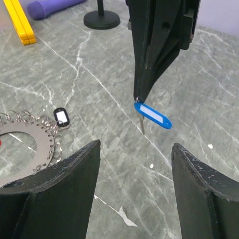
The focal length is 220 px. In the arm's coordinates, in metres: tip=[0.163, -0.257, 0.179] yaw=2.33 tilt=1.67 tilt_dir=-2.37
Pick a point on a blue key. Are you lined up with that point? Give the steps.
Blue key: pixel (153, 115)
Going straight down, the gripper lands at: (132, 228)
Offset right in the picture ≈ 0.017 m
Offset up in the picture ≈ 0.070 m
Picture right, in the arm's axes = (cos(yaw), sin(yaw)) = (cos(2.33), sin(2.33)) = (-0.688, 0.725)
Picture up, in the arm's axes = (-sin(yaw), cos(yaw)) = (-0.725, -0.688)
Move = offset right × picture right + offset up × picture up = 0.017 × (-0.688, 0.725) + 0.070 × (-0.725, -0.688) = (-0.062, -0.036) m
New position = tip + move = (0.163, -0.257) + (-0.062, -0.036) = (0.101, -0.293) m
Distance to move = √((-0.062)² + (-0.036)²) = 0.072 m
Lined up (within 0.02 m)? 0.072 ≥ 0.02, so no
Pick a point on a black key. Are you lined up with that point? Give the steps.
Black key: pixel (61, 117)
Going straight down, the gripper lands at: (132, 228)
Offset right in the picture ≈ -0.136 m
Offset up in the picture ≈ 0.178 m
Picture right, in the arm's axes = (cos(yaw), sin(yaw)) = (cos(2.33), sin(2.33)) = (-0.688, 0.725)
Picture up, in the arm's axes = (-sin(yaw), cos(yaw)) = (-0.725, -0.688)
Move = offset right × picture right + offset up × picture up = -0.136 × (-0.688, 0.725) + 0.178 × (-0.725, -0.688) = (-0.035, -0.221) m
New position = tip + move = (0.163, -0.257) + (-0.035, -0.221) = (0.128, -0.478) m
Distance to move = √((-0.035)² + (-0.221)²) = 0.224 m
Lined up (within 0.02 m)? 0.224 ≥ 0.02, so no
